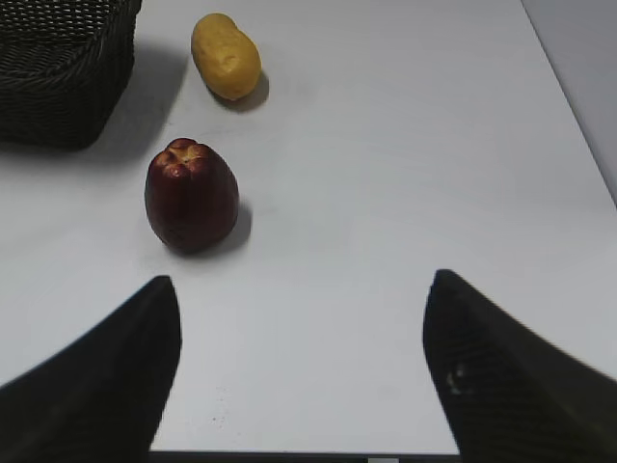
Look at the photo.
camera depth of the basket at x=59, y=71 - 35cm
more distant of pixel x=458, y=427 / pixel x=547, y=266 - pixel x=547, y=266
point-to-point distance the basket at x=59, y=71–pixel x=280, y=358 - 26cm
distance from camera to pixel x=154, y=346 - 10cm
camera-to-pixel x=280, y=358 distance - 33cm
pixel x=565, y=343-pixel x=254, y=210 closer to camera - pixel x=565, y=343
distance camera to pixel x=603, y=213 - 39cm
